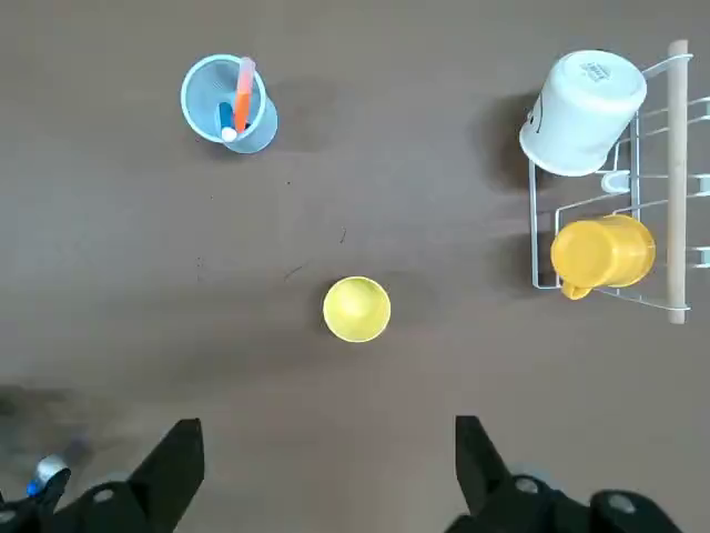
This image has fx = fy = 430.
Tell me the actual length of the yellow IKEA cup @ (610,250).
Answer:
approx. 9.9 centimetres
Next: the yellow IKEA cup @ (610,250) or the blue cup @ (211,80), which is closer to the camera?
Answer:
the yellow IKEA cup
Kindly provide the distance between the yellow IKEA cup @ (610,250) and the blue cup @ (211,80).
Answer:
approx. 44.8 centimetres
